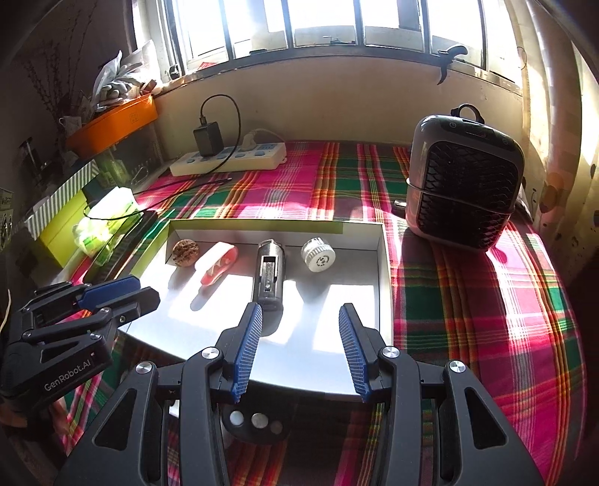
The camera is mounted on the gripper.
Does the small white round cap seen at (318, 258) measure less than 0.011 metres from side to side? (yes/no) no
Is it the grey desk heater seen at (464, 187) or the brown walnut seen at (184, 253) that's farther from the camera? the brown walnut
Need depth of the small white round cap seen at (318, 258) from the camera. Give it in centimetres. about 19.8 centimetres
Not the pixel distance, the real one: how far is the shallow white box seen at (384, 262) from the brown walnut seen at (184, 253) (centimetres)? about 19.4 centimetres
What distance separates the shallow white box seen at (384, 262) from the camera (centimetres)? about 18.2 centimetres
